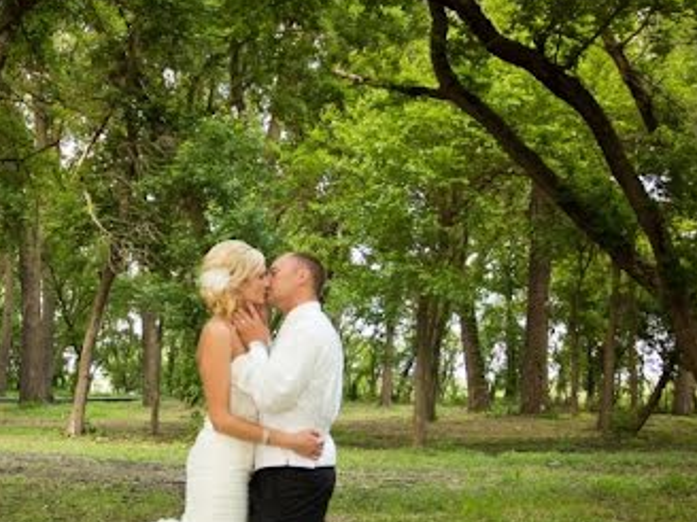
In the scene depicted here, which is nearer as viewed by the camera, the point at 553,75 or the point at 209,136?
the point at 553,75

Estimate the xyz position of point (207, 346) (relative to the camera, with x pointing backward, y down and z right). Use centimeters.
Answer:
(-432, 38, -63)

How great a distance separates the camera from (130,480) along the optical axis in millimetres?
14373

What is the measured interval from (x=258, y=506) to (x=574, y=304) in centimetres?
2775

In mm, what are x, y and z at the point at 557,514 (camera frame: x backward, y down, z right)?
(-11371, 2869, 2353)

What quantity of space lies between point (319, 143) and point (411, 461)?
29.1ft

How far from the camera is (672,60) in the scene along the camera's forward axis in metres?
17.6

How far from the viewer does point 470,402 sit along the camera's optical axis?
3770cm

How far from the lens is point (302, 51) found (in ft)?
54.9

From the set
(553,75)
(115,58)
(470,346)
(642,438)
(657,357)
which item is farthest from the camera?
(470,346)

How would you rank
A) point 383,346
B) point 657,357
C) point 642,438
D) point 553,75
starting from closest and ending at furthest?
point 553,75 < point 642,438 < point 657,357 < point 383,346

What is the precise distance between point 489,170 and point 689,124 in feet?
15.4

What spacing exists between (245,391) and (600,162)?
1409 centimetres

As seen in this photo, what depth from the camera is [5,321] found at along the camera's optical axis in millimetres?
40290

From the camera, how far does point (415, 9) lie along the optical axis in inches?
561

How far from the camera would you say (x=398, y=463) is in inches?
714

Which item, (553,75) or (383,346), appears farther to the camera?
(383,346)

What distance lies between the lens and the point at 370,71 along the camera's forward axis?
15.1 metres

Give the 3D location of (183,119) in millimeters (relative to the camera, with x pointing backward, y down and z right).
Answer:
(-20691, -3017, -3526)

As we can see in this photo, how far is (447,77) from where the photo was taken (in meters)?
12.3

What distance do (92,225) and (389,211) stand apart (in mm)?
6336

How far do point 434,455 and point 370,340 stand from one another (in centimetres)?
2728

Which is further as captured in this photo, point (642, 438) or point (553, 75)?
point (642, 438)
